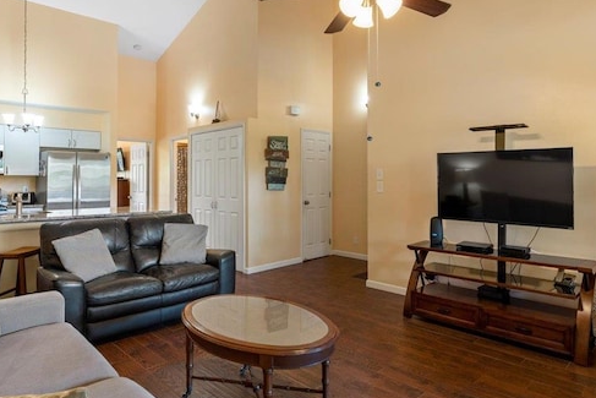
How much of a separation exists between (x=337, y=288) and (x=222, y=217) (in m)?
2.18

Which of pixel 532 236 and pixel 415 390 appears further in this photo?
pixel 532 236

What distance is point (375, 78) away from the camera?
450 cm

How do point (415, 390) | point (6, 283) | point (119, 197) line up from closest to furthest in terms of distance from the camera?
1. point (415, 390)
2. point (6, 283)
3. point (119, 197)

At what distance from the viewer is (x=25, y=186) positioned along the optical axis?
6122 millimetres

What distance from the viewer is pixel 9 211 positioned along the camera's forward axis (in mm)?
5718

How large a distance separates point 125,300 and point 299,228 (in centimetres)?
327

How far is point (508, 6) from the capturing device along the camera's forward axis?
138 inches

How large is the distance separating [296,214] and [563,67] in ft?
12.5

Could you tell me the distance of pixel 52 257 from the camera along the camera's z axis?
10.7 ft

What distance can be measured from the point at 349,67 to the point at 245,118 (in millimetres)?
2017

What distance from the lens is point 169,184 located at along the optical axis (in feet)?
24.9

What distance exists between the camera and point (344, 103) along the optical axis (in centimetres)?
629

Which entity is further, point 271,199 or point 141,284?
point 271,199

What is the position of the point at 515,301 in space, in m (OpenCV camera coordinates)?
(1.88, 0.88, 3.41)

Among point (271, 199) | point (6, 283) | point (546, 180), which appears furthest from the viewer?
point (271, 199)

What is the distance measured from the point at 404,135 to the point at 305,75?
232cm

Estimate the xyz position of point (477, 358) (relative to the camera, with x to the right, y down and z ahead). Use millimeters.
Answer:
(1331, 1173, 2938)

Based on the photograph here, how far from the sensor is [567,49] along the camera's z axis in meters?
3.25

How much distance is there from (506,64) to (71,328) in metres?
4.06

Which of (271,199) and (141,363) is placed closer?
(141,363)

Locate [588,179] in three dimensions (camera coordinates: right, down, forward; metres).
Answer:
(2.39, -0.17, 3.21)

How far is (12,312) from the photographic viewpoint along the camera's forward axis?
7.12 feet
